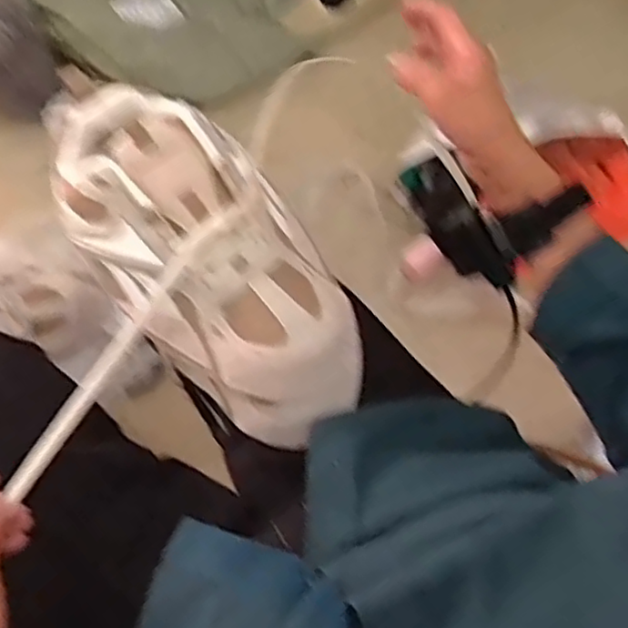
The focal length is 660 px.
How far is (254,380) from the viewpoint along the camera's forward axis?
17.41 inches

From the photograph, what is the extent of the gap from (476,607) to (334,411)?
191 millimetres

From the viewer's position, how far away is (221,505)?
0.531 meters

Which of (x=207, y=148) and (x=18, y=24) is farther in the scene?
(x=18, y=24)

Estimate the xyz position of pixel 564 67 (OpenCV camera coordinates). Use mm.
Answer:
(447, -439, 1179)

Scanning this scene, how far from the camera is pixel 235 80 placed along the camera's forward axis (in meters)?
1.099

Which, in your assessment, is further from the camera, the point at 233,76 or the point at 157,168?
the point at 233,76

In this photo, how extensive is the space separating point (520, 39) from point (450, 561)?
1.133 metres

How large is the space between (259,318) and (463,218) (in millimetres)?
185

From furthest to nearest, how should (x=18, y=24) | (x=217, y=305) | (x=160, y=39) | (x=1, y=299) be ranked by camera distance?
(x=160, y=39) → (x=18, y=24) → (x=1, y=299) → (x=217, y=305)

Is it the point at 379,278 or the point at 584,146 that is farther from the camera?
the point at 379,278

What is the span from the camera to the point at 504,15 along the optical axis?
47.23 inches

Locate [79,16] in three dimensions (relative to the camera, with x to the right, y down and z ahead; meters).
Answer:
(-0.365, -0.463, 1.030)

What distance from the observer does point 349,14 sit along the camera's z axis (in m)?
1.129

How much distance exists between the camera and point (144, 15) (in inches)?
43.04

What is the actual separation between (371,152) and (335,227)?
13.2cm

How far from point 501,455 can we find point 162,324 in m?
0.248

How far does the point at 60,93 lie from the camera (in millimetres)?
1005

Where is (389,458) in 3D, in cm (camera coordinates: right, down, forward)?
(4.9, 9.4, 43.1)

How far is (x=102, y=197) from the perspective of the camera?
441 mm

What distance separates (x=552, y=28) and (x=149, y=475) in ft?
3.552

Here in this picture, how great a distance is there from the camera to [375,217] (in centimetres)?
102.3

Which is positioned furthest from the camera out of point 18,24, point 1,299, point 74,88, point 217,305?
point 18,24
